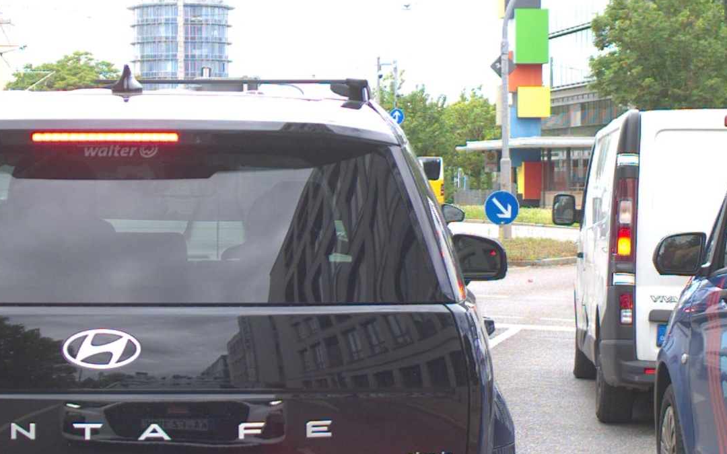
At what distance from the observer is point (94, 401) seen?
4775 millimetres

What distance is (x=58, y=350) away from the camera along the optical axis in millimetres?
4919

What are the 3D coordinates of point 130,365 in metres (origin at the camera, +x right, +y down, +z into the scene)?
(-0.49, 0.29, 4.84)

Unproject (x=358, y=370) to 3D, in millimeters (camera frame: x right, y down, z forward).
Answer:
(-11, 299, 4847)

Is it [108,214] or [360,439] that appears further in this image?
[108,214]

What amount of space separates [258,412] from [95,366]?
381 mm

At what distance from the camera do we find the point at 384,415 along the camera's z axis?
506 centimetres

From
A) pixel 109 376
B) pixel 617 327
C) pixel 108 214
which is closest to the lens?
pixel 109 376

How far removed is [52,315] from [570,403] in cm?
1093

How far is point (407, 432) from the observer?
4.85 m

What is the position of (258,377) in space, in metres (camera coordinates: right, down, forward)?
(-0.22, 0.32, 4.92)

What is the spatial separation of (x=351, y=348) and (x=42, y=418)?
0.68 metres

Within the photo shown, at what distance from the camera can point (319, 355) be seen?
4937 millimetres

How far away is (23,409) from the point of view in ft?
16.0

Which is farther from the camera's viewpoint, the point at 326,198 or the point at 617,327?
the point at 617,327

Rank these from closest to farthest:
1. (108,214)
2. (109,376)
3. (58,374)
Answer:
1. (58,374)
2. (109,376)
3. (108,214)

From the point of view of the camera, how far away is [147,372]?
4.75 m

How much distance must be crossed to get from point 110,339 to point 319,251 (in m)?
0.48

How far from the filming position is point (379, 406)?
16.2ft

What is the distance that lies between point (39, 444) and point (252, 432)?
19.4 inches

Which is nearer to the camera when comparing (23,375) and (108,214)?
(23,375)

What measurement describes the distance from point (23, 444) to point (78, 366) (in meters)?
0.27

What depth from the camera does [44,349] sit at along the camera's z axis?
4.84 meters
